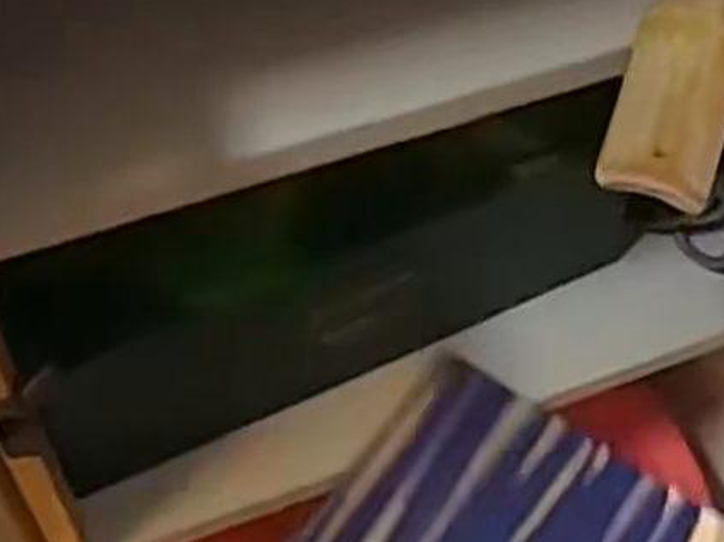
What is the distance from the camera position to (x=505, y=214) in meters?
0.566

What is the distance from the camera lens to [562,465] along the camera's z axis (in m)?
0.359

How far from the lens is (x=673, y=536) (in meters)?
0.347

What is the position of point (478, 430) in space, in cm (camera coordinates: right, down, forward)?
(3.5, 4.8, 36.5)

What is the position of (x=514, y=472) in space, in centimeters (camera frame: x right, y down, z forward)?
(4.6, 6.0, 35.9)

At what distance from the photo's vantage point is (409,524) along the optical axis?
34.9cm

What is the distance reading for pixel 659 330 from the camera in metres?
0.593

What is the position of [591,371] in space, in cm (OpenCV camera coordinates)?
(11.2, 4.9, 58.2)

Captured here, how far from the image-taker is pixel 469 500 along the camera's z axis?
35.3cm

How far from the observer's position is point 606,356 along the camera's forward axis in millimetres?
589

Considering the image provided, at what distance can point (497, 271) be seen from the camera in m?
0.592

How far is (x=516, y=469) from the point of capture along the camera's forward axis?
0.359 m
